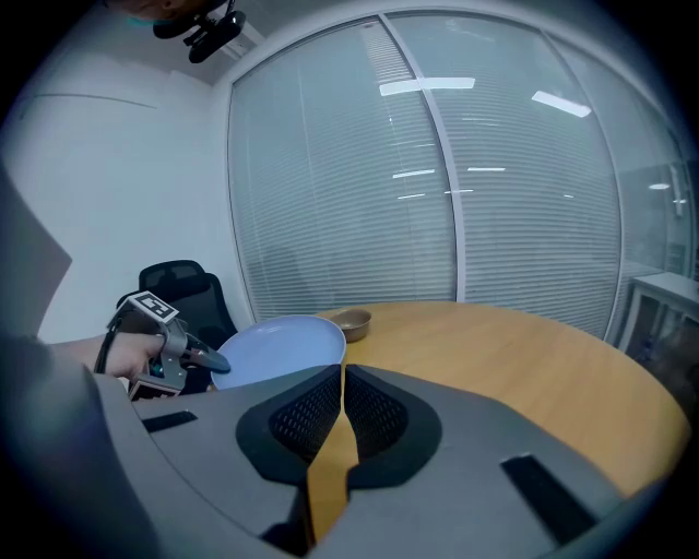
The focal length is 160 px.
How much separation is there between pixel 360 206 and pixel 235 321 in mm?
900

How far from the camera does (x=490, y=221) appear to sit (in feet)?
1.486

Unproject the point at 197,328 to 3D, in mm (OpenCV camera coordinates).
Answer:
(-675, 203, 568)

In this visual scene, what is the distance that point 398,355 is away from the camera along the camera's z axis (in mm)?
295

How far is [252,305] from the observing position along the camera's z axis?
906 mm

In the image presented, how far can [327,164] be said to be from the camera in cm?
59.7

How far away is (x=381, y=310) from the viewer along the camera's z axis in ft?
1.711

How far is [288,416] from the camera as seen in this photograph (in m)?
0.057

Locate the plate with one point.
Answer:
(279,348)

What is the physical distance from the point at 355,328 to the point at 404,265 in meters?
0.363

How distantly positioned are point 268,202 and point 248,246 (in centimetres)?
26.8

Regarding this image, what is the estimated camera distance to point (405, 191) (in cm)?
54.2

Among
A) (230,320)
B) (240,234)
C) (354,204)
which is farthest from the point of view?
(240,234)

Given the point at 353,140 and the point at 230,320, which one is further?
the point at 230,320

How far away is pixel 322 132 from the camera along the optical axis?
56.2 centimetres

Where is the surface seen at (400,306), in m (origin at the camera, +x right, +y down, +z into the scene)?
(0.172, 0.079, 0.532)

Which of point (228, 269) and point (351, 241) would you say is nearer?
point (351, 241)

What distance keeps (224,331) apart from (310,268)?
53.6 cm
